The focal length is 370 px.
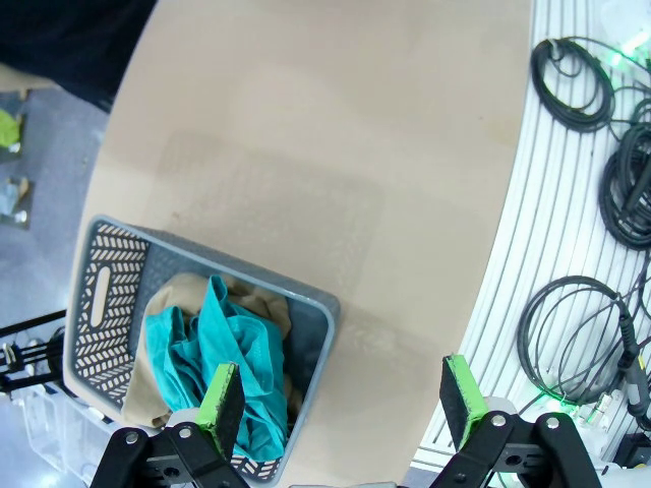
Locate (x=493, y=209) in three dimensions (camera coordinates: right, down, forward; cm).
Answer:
(20.4, -4.3, 41.5)

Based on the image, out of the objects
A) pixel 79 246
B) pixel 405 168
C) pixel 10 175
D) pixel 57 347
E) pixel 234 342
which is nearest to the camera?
pixel 234 342

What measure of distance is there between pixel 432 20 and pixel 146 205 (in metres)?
0.479

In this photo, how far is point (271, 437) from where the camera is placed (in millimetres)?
342

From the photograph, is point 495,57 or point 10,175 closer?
point 495,57

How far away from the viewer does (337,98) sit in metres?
0.445

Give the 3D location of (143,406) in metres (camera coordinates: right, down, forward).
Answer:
(-0.203, 0.180, 0.353)

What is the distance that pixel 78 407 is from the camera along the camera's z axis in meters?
1.352

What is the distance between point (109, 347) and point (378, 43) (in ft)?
1.837

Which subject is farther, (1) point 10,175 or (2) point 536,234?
(1) point 10,175

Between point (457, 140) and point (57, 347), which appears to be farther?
point (57, 347)

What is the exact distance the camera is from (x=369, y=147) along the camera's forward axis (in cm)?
43.9

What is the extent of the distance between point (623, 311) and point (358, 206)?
443 mm

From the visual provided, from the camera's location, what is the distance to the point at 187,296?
376mm

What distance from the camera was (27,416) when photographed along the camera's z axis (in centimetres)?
151.4

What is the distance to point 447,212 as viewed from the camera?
0.424 m

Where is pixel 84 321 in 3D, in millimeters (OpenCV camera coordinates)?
(-305, 97, 393)

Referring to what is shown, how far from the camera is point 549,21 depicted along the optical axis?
521mm

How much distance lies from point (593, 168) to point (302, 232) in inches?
20.31

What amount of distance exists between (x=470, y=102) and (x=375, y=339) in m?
0.320

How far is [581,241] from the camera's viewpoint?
20.62 inches

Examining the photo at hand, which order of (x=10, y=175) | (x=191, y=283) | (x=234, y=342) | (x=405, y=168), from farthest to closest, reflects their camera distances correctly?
1. (x=10, y=175)
2. (x=405, y=168)
3. (x=191, y=283)
4. (x=234, y=342)

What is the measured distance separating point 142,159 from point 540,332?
687mm
